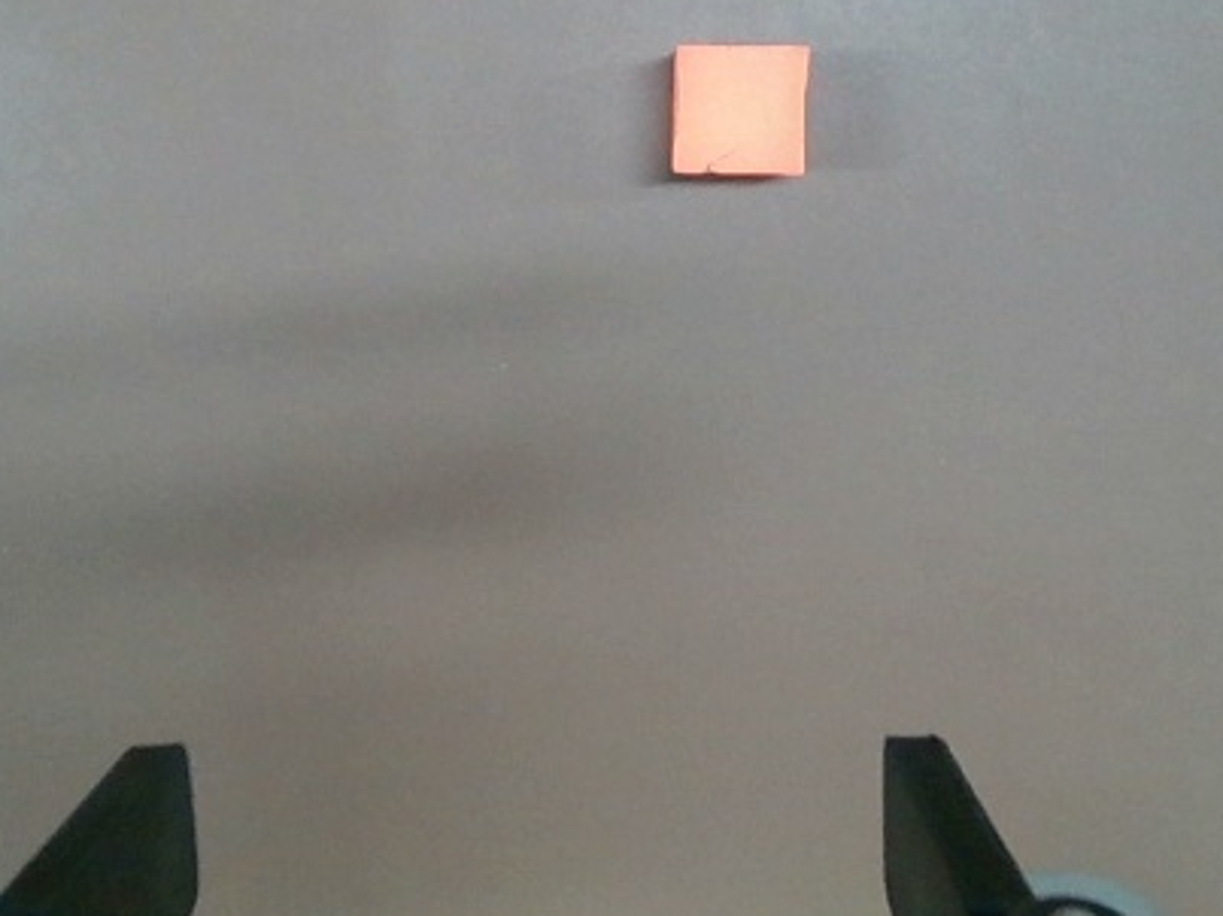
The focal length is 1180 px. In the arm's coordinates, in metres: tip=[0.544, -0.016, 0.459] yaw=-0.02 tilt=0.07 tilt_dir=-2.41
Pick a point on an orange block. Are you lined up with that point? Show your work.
Orange block: at (741, 116)
Where the gripper would land: (634, 298)
Offset right in the image ≈ 0.054 m
Offset up in the image ≈ 0.093 m
Image right, in the arm's axes = (cos(yaw), sin(yaw)) = (cos(-0.02), sin(-0.02)) = (1.000, -0.020)
Image up, in the arm's axes = (-sin(yaw), cos(yaw)) = (0.020, 1.000)
Move = offset right × image right + offset up × image up = 0.054 × (1.000, -0.020) + 0.093 × (0.020, 1.000) = (0.056, 0.092) m
Goal = tip + move = (0.544, -0.016) + (0.056, 0.092) = (0.600, 0.076) m
Distance to move = √(0.056² + 0.092²) = 0.108 m
Lined up (within 0.02 m)? 0.108 ≥ 0.02, so no
